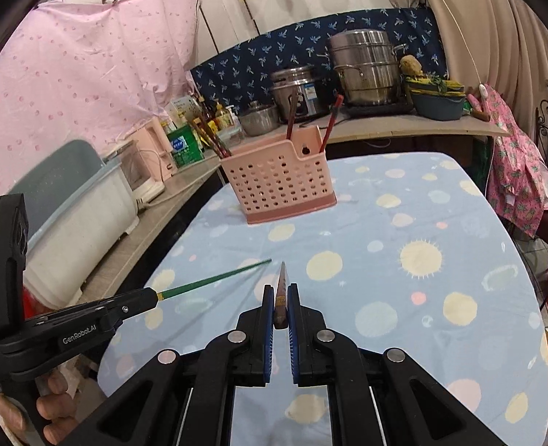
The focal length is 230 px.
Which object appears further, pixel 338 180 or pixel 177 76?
pixel 177 76

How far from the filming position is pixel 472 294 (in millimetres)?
181

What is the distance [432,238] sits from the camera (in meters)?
0.270

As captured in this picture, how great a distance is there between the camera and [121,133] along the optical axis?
74.0cm

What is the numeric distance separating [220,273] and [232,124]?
3.266 feet

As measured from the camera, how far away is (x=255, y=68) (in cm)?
106.0

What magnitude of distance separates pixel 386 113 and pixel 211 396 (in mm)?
961

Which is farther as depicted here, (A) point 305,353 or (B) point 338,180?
(B) point 338,180

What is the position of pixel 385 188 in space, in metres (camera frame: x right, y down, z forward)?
(0.220, -0.070, 0.408)

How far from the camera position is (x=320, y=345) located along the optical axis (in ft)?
0.224

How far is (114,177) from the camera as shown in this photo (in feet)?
1.452

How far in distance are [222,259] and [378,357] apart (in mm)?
362

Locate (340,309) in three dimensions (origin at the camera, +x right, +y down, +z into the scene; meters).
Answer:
(0.079, 0.102, 0.247)

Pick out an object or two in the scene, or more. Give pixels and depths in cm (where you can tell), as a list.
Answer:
- light blue spotted cloth (425,283): 22.4 cm
- pink floral garment (516,181)
- brown chopstick (281,283)
- pink perforated utensil holder (277,179): 39.7 cm

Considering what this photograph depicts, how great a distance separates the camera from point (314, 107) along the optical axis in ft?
2.954

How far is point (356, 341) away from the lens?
0.206 metres

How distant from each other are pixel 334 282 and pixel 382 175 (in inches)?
11.59

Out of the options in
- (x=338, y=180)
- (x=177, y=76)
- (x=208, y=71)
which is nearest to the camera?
(x=338, y=180)
